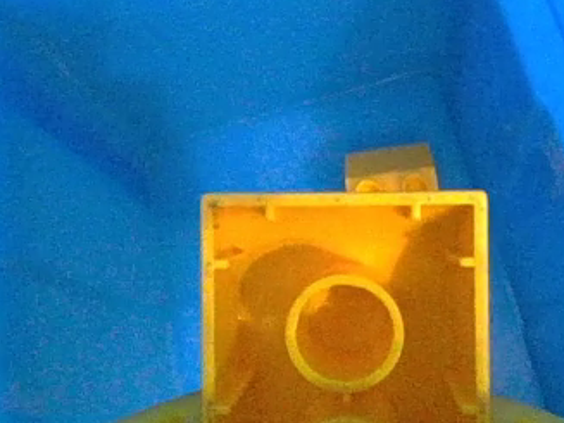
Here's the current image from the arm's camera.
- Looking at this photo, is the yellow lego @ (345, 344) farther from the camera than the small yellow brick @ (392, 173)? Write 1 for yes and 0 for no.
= 0
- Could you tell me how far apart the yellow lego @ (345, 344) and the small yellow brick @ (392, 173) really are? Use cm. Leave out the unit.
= 15.8
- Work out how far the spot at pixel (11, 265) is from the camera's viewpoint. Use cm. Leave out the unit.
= 16.8
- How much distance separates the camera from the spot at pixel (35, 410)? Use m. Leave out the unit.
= 0.161
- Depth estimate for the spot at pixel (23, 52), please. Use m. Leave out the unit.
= 0.200
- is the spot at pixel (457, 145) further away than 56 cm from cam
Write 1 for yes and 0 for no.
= 0
